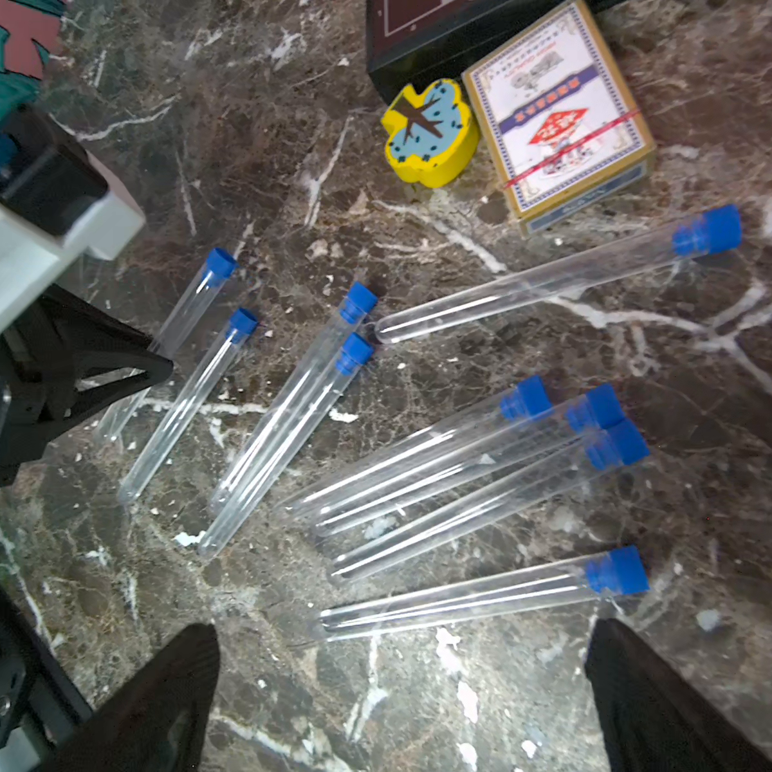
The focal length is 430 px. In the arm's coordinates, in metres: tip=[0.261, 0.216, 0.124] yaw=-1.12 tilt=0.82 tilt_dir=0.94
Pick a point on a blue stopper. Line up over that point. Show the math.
Blue stopper: pixel (617, 570)
Spot straight below the gripper: (510, 577)
Offset right in the image: about 0.043 m
Offset up in the image: about 0.006 m
Image right, in the arm's axes = (cos(yaw), sin(yaw)) = (cos(-1.12), sin(-1.12)) = (0.436, -0.900)
Image up, in the arm's axes = (-sin(yaw), cos(yaw)) = (0.900, 0.436)
Move = offset right * image right + offset up * image up = 0.043 * (0.436, -0.900) + 0.006 * (0.900, 0.436) = (0.024, -0.036) m
New position = tip + move = (0.261, 0.216) + (0.024, -0.036) = (0.285, 0.180) m
Distance to move = sqrt(0.024^2 + (-0.036)^2) = 0.043 m
Lined up to begin with (within 0.02 m)? 0.043 >= 0.02, so no
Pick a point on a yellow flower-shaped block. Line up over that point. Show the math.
Yellow flower-shaped block: pixel (429, 133)
Spot straight below the gripper: (510, 577)
Offset right in the image: about -0.026 m
Offset up in the image: about 0.209 m
Image right, in the arm's axes = (cos(yaw), sin(yaw)) = (cos(-1.12), sin(-1.12)) = (0.436, -0.900)
Image up, in the arm's axes = (-sin(yaw), cos(yaw)) = (0.900, 0.436)
Move = offset right * image right + offset up * image up = -0.026 * (0.436, -0.900) + 0.209 * (0.900, 0.436) = (0.177, 0.115) m
New position = tip + move = (0.261, 0.216) + (0.177, 0.115) = (0.438, 0.331) m
Distance to move = sqrt(0.177^2 + 0.115^2) = 0.211 m
Lined up to begin with (within 0.02 m)? 0.211 >= 0.02, so no
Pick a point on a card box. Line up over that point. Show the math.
Card box: pixel (560, 114)
Spot straight below the gripper: (510, 577)
Offset right in the image: about 0.038 m
Offset up in the image: about 0.189 m
Image right, in the arm's axes = (cos(yaw), sin(yaw)) = (cos(-1.12), sin(-1.12)) = (0.436, -0.900)
Image up, in the arm's axes = (-sin(yaw), cos(yaw)) = (0.900, 0.436)
Move = offset right * image right + offset up * image up = 0.038 * (0.436, -0.900) + 0.189 * (0.900, 0.436) = (0.187, 0.048) m
New position = tip + move = (0.261, 0.216) + (0.187, 0.048) = (0.448, 0.264) m
Distance to move = sqrt(0.187^2 + 0.048^2) = 0.193 m
Lined up to begin with (within 0.02 m)? 0.193 >= 0.02, so no
